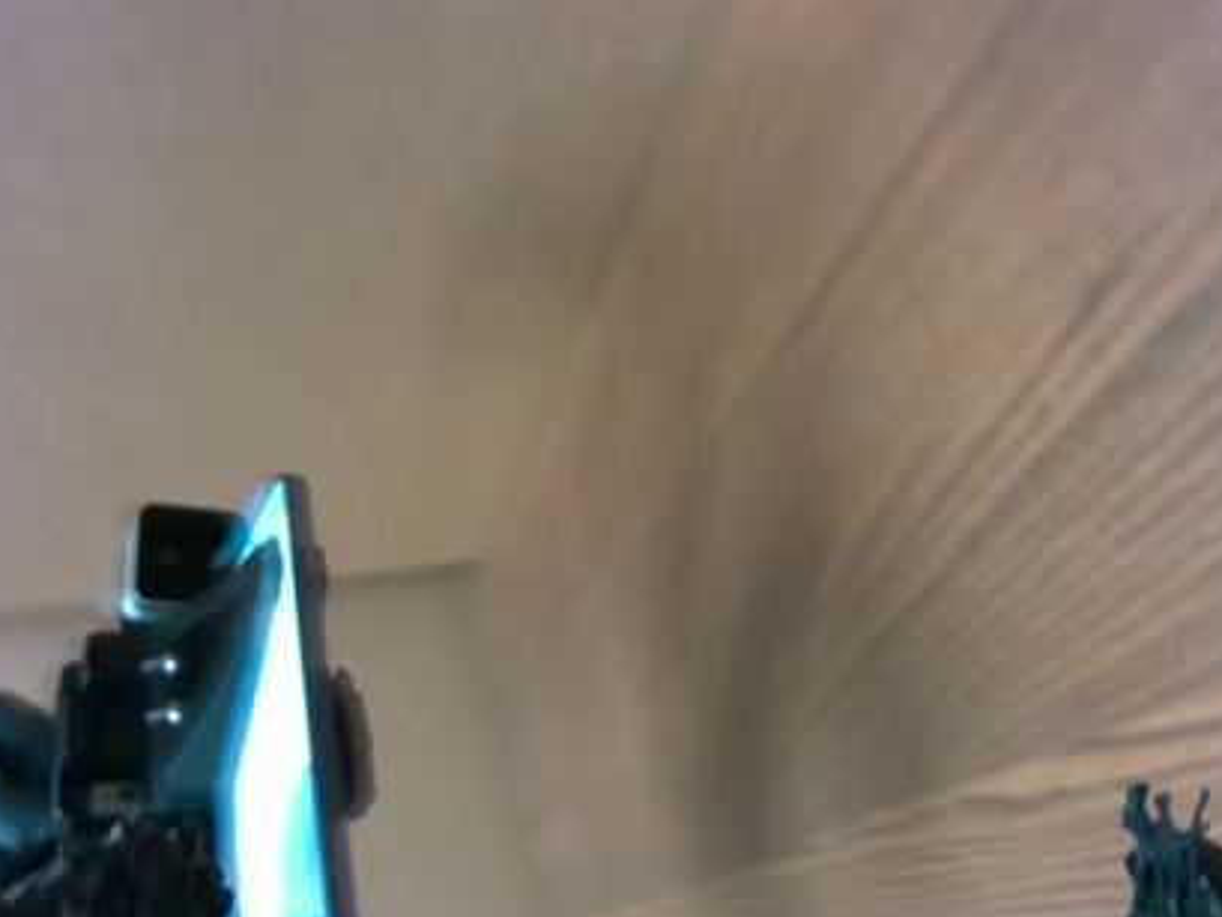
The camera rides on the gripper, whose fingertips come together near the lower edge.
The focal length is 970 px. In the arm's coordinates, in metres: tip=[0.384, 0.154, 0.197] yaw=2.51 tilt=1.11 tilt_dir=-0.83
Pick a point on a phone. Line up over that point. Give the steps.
Phone: pixel (282, 816)
Spot straight below the gripper: right of the image
Offset right in the image ≈ -0.192 m
Offset up in the image ≈ -0.090 m
Image right, in the arm's axes = (cos(yaw), sin(yaw)) = (cos(2.51), sin(2.51)) = (-0.807, 0.590)
Image up, in the arm's axes = (-sin(yaw), cos(yaw)) = (-0.590, -0.807)
Move = offset right × image right + offset up × image up = -0.192 × (-0.807, 0.590) + (-0.090) × (-0.590, -0.807) = (0.208, -0.041) m
Goal = tip + move = (0.384, 0.154) + (0.208, -0.041) = (0.592, 0.113) m
Length of the move = √(0.208² + (-0.041)²) = 0.212 m
Lined up to begin with (within 0.02 m)? 0.212 ≥ 0.02, so no
